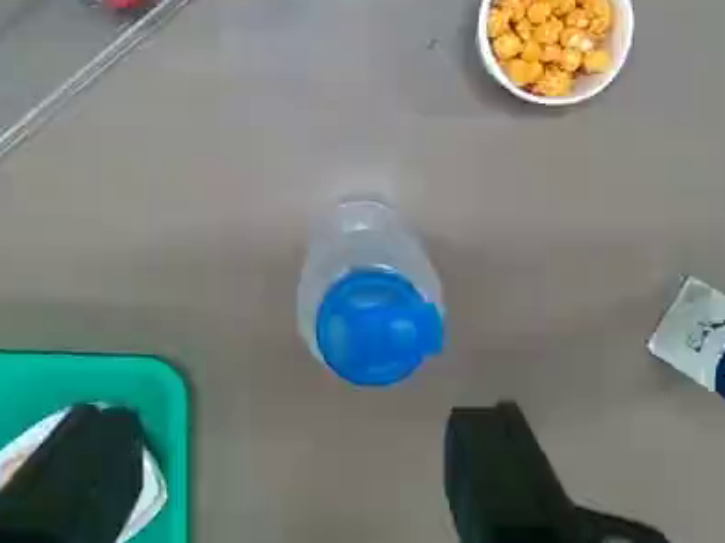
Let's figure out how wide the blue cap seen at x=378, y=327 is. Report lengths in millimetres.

Best guess: 61 mm.

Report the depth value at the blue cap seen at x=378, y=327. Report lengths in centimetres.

About 37.0 cm.

